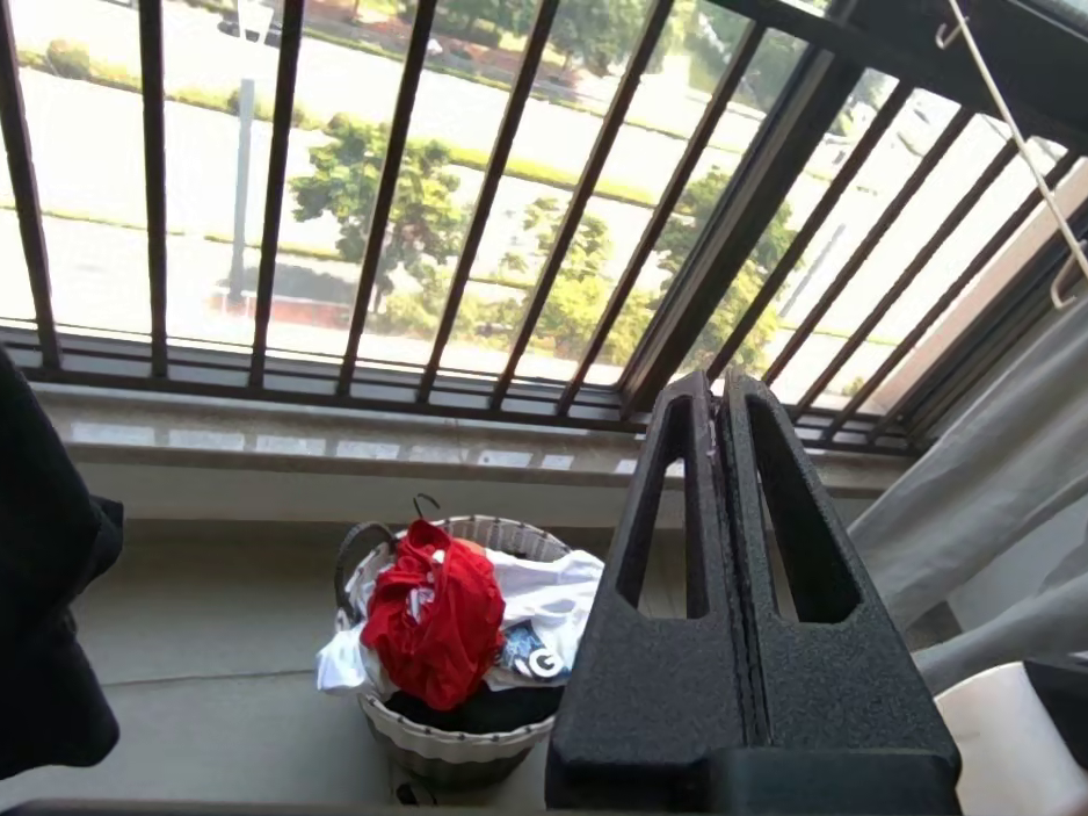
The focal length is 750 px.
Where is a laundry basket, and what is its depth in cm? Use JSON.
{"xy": [463, 762], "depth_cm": 103.3}
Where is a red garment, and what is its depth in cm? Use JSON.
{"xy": [437, 651], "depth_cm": 95.7}
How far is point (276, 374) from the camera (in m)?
1.297
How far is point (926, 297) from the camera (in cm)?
163.7
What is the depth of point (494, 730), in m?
1.023
